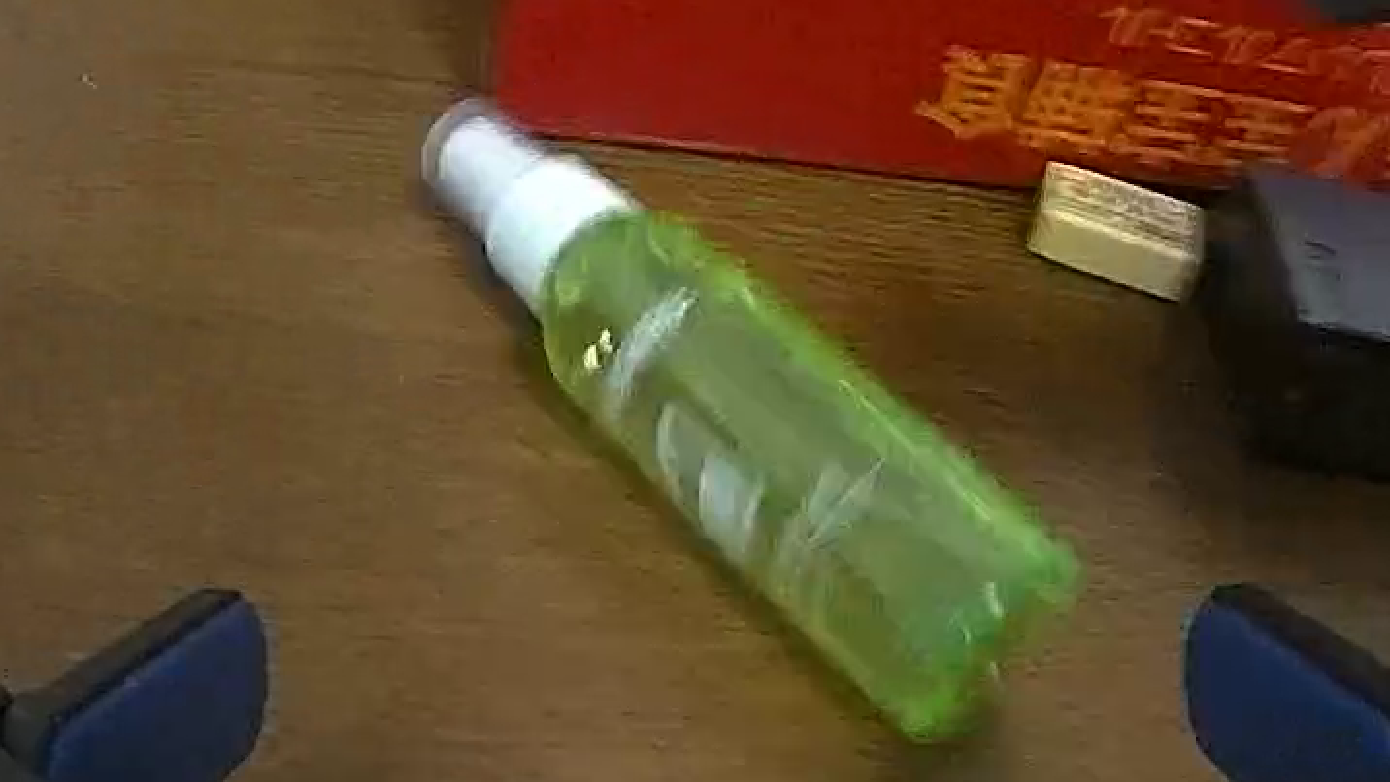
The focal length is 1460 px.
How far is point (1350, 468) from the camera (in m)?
0.248
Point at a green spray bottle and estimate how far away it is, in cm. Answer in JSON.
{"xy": [746, 422], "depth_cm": 19.5}
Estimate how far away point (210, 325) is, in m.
0.224
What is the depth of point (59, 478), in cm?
19.3
